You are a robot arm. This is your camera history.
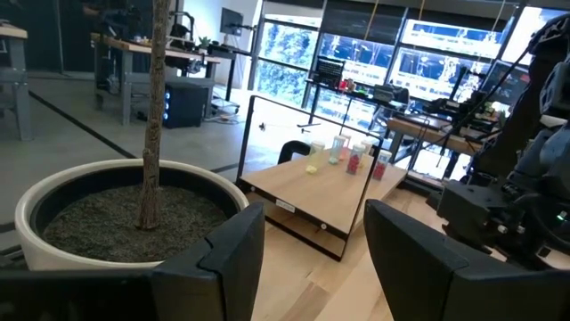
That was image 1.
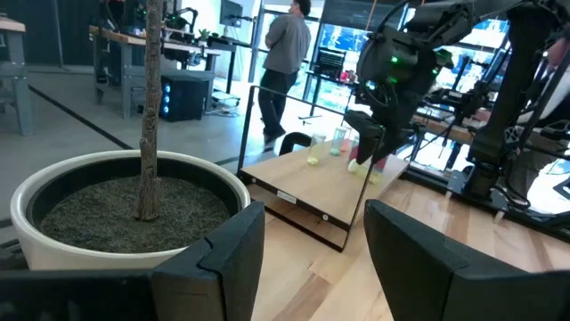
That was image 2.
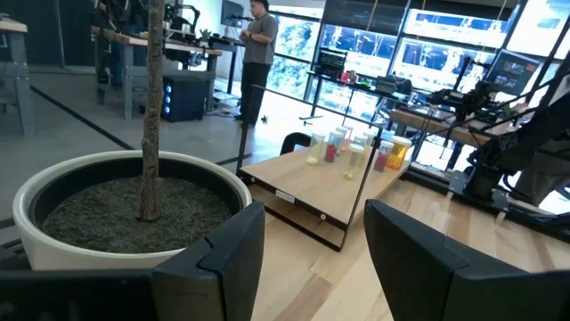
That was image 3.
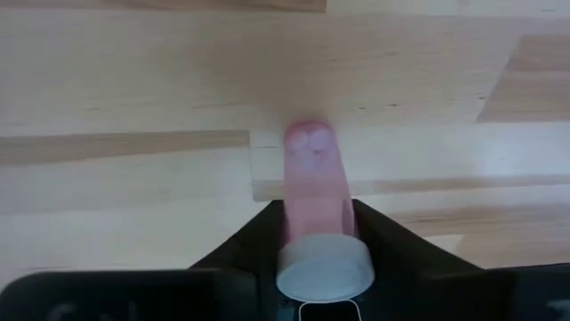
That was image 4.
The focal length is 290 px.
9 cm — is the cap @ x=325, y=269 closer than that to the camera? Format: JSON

{"answer": true}

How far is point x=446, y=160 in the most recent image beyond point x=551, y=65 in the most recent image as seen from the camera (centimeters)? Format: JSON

{"answer_cm": 3}

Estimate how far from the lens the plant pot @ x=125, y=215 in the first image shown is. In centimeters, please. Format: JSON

{"answer_cm": 19}

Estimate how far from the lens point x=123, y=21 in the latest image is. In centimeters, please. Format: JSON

{"answer_cm": 9}

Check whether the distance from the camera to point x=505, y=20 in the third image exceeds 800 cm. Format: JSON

{"answer": false}

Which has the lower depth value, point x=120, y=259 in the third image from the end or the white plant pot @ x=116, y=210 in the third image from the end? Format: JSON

{"answer": "point x=120, y=259 in the third image from the end"}

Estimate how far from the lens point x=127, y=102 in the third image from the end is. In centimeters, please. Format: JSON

{"answer_cm": 302}

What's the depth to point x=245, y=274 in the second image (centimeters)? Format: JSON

{"answer_cm": 8}

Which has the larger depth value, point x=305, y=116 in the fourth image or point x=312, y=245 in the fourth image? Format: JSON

{"answer": "point x=305, y=116 in the fourth image"}

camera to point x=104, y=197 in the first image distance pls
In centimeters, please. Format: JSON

{"answer_cm": 20}

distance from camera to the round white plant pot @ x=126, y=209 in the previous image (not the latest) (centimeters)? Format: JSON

{"answer_cm": 19}

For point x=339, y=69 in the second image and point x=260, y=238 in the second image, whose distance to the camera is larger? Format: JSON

{"answer": "point x=339, y=69 in the second image"}

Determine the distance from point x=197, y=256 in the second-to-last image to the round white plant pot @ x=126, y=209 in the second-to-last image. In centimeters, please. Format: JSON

{"answer_cm": 15}

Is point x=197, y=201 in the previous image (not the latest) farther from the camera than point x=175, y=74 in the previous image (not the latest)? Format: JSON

{"answer": false}

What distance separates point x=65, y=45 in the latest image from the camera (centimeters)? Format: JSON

{"answer_cm": 9}

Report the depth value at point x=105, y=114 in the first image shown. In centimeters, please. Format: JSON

{"answer_cm": 320}

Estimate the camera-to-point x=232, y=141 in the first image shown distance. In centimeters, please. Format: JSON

{"answer_cm": 323}

